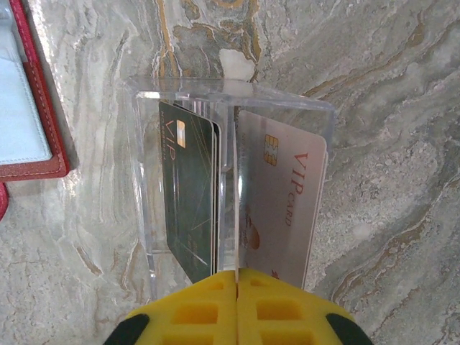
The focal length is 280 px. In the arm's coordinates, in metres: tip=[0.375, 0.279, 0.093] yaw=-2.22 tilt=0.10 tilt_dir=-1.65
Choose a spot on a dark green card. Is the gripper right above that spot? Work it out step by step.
Dark green card: pixel (187, 194)
Going straight down, the gripper lands at: (230, 252)
Error right in the picture ≈ -0.016 m
Error up in the picture ≈ 0.016 m
Picture right, in the arm's axes = (cos(yaw), sin(yaw)) = (cos(-2.22), sin(-2.22)) = (-0.605, -0.797)
Picture up, in the arm's axes = (-sin(yaw), cos(yaw)) = (0.797, -0.605)
Move = error right * picture right + error up * picture up = -0.016 * (-0.605, -0.797) + 0.016 * (0.797, -0.605) = (0.022, 0.003) m
New position = tip + move = (0.375, 0.279) + (0.022, 0.003) = (0.397, 0.282) m
Distance to move = sqrt(0.022^2 + 0.003^2) = 0.022 m
Lined up (within 0.02 m)? 0.022 >= 0.02, so no
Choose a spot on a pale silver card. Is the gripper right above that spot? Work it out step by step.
Pale silver card: pixel (284, 208)
Going straight down, the gripper lands at: (230, 252)
Error right in the picture ≈ 0.020 m
Error up in the picture ≈ 0.018 m
Picture right, in the arm's axes = (cos(yaw), sin(yaw)) = (cos(-2.22), sin(-2.22)) = (-0.605, -0.797)
Picture up, in the arm's axes = (-sin(yaw), cos(yaw)) = (0.797, -0.605)
Move = error right * picture right + error up * picture up = 0.020 * (-0.605, -0.797) + 0.018 * (0.797, -0.605) = (0.002, -0.027) m
New position = tip + move = (0.375, 0.279) + (0.002, -0.027) = (0.377, 0.252) m
Distance to move = sqrt(0.002^2 + (-0.027)^2) = 0.027 m
Lined up (within 0.02 m)? 0.027 >= 0.02, so no
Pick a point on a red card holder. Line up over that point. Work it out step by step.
Red card holder: pixel (29, 171)
Going straight down, the gripper lands at: (230, 252)
Error right in the picture ≈ -0.103 m
Error up in the picture ≈ 0.015 m
Picture right, in the arm's axes = (cos(yaw), sin(yaw)) = (cos(-2.22), sin(-2.22)) = (-0.605, -0.797)
Picture up, in the arm's axes = (-sin(yaw), cos(yaw)) = (0.797, -0.605)
Move = error right * picture right + error up * picture up = -0.103 * (-0.605, -0.797) + 0.015 * (0.797, -0.605) = (0.074, 0.073) m
New position = tip + move = (0.375, 0.279) + (0.074, 0.073) = (0.449, 0.352) m
Distance to move = sqrt(0.074^2 + 0.073^2) = 0.104 m
Lined up before the move (within 0.02 m)? 0.104 >= 0.02, so no
